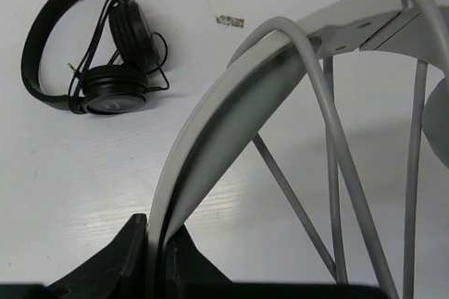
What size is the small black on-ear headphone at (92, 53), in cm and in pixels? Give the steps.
True size ~ 14.5 cm
Endpoints: (35, 98), (143, 15)
Apparent size = sqrt((143 - 35)**2 + (98 - 15)**2) = 136 px
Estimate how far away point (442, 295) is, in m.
0.325
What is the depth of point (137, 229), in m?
0.123
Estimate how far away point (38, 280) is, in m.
0.414
